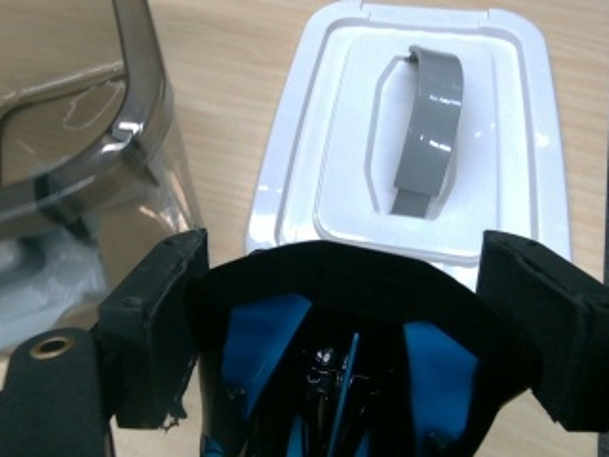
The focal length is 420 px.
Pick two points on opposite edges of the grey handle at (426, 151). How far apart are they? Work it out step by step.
Actual size ~ 9.4 cm
Endpoints: (419, 215), (439, 53)
Size in the image = sqrt((439 - 419)**2 + (215 - 53)**2) = 163 px
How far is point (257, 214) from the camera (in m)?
0.232
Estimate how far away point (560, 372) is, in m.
0.070
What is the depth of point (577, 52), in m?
0.286
